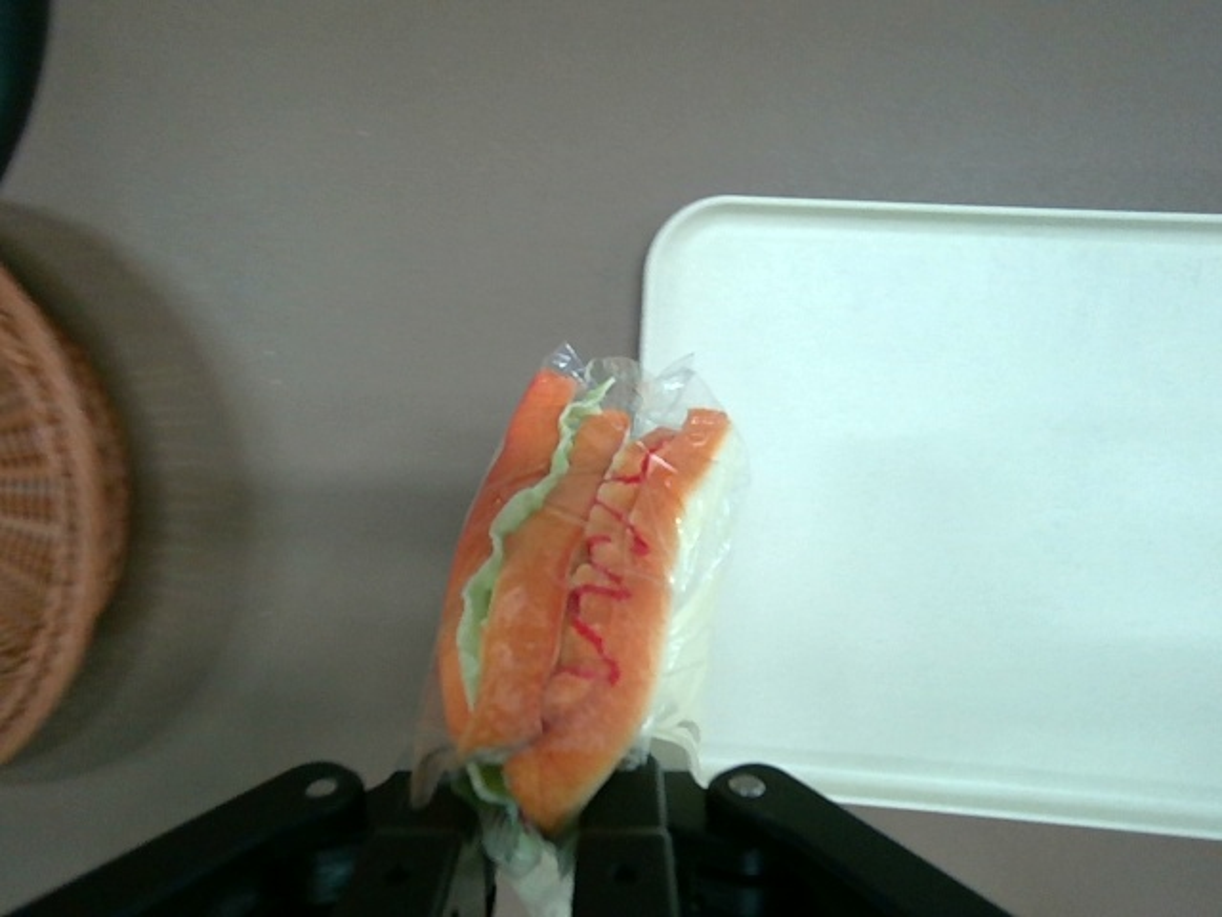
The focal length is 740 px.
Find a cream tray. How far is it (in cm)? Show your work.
Pixel: (993, 495)
Edge pixels: (931, 205), (931, 810)
Size in the image = 810 - 205 = 605 px
Actual size ≈ 27.1 cm
Depth = focal length × actual size / size in the image = 740 × 27.1 / 605 = 33.1 cm
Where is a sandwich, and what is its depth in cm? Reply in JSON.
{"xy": [575, 612], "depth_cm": 12.0}
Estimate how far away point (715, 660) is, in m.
0.342
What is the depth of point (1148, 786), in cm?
33.4
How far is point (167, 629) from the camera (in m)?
0.368
